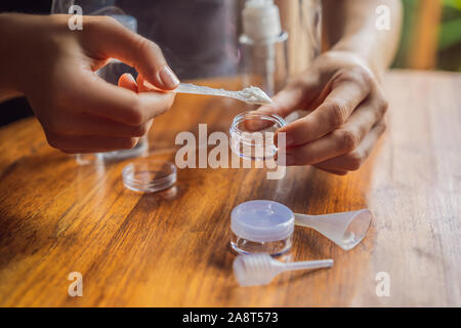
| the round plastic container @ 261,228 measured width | 1.3 inches |
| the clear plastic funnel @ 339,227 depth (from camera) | 15.5 inches |
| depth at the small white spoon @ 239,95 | 16.2 inches |
